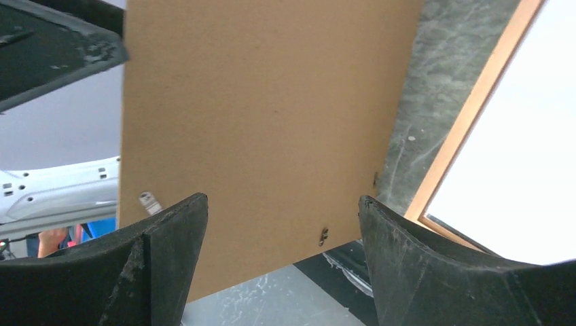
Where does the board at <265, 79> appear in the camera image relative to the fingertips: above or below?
above
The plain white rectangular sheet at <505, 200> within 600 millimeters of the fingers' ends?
yes
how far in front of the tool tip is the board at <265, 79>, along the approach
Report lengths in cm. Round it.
10 centimeters
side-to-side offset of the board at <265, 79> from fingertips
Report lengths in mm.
left 15 millimeters
